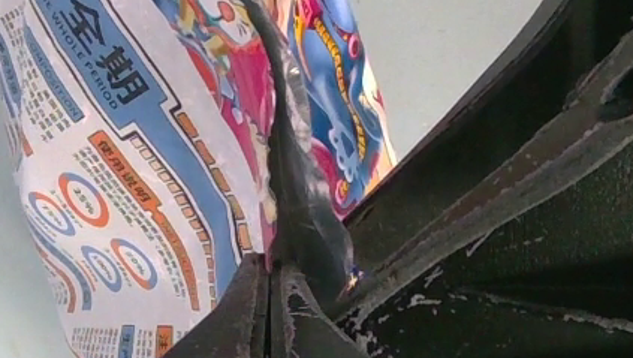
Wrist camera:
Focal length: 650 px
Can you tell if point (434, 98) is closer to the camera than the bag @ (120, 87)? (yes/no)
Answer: no
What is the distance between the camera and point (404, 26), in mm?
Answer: 437 mm
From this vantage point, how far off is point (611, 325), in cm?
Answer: 11 cm
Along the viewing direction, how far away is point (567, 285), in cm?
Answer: 11 cm
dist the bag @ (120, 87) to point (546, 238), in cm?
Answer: 12 cm
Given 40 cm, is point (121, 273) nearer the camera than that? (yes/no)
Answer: yes
